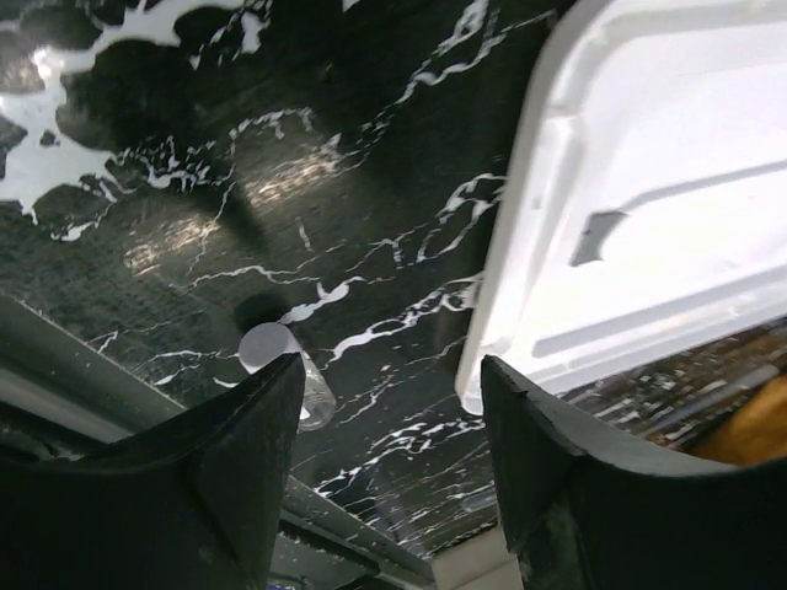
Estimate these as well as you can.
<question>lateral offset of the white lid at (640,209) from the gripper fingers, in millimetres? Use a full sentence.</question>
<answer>Lining my fingers up with the white lid at (640,209) takes a sideways move of 107 millimetres to the right.</answer>
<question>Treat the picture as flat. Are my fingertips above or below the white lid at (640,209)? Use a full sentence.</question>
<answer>The fingertips appear below the white lid at (640,209) in the picture.</answer>
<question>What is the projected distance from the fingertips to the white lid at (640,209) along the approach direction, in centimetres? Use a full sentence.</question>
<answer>The gripper's remaining advance to be level with the white lid at (640,209) is 8.2 centimetres.</answer>
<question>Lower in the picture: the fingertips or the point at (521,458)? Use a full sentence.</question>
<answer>The point at (521,458) is lower in the picture.</answer>
